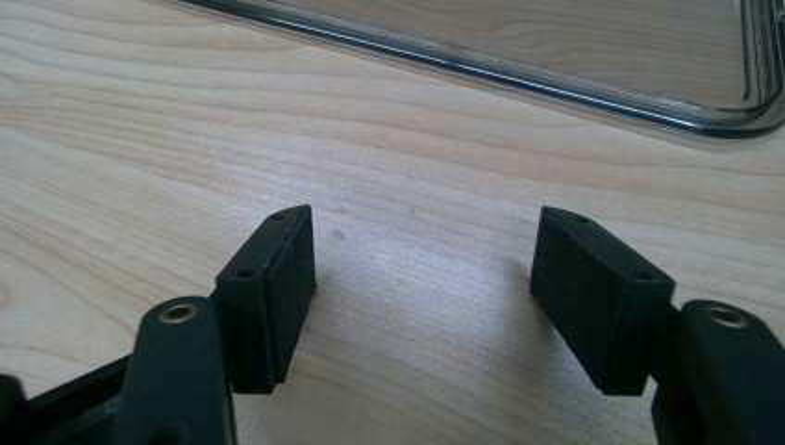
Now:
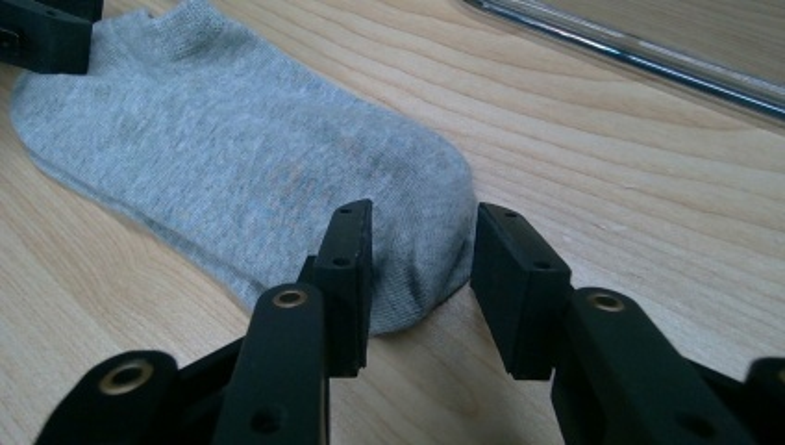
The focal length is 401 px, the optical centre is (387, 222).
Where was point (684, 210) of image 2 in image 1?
[233, 112]
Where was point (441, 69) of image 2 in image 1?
[50, 32]
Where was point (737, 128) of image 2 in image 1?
[291, 48]
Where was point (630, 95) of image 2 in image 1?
[215, 34]
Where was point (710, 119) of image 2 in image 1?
[273, 44]
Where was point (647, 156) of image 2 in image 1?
[215, 77]
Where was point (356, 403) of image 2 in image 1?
out of view
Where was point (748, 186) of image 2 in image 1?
[287, 87]
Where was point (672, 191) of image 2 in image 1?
[228, 100]
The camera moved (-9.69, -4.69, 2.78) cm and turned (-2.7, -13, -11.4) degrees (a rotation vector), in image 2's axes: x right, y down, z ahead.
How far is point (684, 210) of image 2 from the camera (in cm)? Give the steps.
Same point in image 1: (233, 112)
Lens distortion: small
Corrected for the turn = (233, 112) rotated by (2.7, 13, 11.4) degrees = (354, 79)
Disparity in x = 354 - 684 = -330 px
Pixels from centre = 354 - 387 = -33 px
Depth = (focal length · move right - pixels from centre · move ahead) / disparity = (401 · (-9.69) - (-33) · 2.78) / (-330) = (-3885.69 - (-91.74)) / (-330) = -3793.95 / (-330) = 11.5 cm
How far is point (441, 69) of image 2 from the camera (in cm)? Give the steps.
Same point in image 1: (50, 32)
Lens distortion: small
Corrected for the turn = (50, 32) rotated by (2.7, 13, 11.4) degrees = (214, -12)
Disparity in x = 214 - 441 = -227 px
Pixels from centre = 214 - 387 = -173 px
Depth = (focal length · move right - pixels from centre · move ahead) / disparity = (401 · (-9.69) - (-173) · 2.78) / (-227) = (-3885.69 - (-480.94)) / (-227) = -3404.75 / (-227) = 15.0 cm
